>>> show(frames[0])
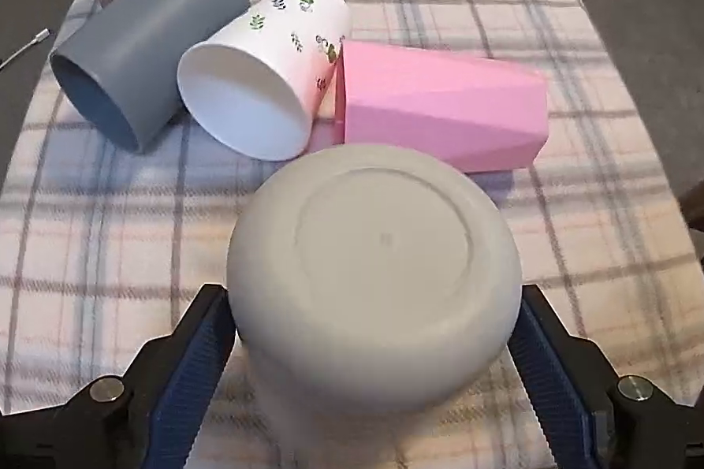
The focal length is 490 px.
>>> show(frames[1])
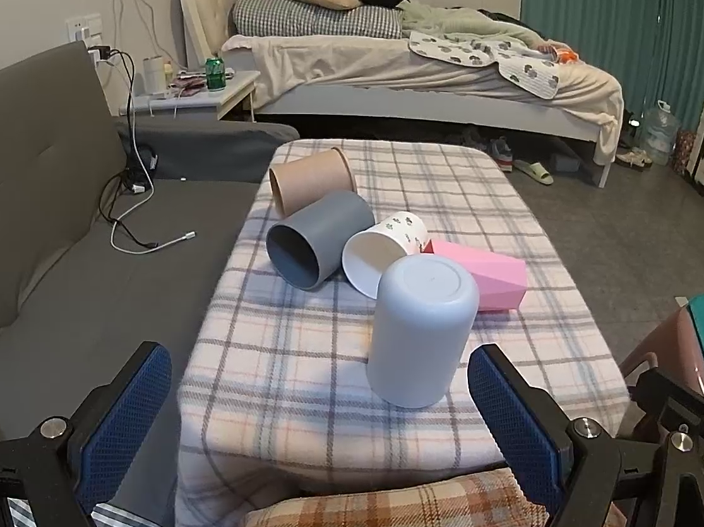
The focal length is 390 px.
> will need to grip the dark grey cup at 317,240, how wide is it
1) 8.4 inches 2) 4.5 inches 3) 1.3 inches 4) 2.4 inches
4
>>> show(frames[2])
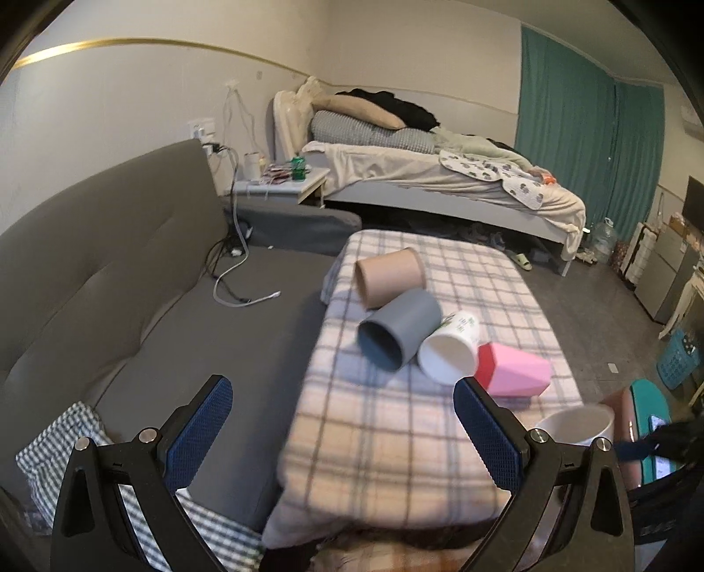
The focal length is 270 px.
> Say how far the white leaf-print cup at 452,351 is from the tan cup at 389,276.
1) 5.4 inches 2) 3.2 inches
1
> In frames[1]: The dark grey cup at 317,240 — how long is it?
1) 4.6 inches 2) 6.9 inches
1
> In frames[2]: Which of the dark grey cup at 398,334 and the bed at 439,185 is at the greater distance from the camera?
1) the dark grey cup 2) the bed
2
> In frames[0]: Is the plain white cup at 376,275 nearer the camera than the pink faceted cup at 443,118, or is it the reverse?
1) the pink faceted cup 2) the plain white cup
2
